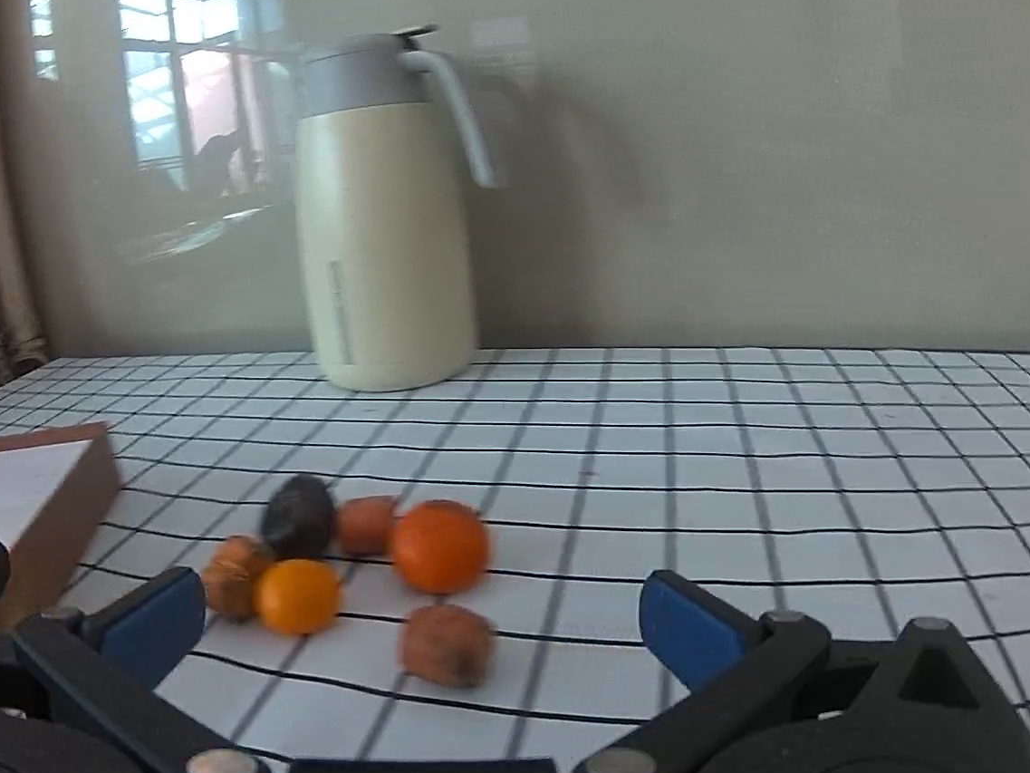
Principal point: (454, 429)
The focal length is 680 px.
Where would the cream thermos jug be in the camera's coordinate system (x right, y down, z forward)? Give x, y, z in millimetres.

[-37, -167, 469]

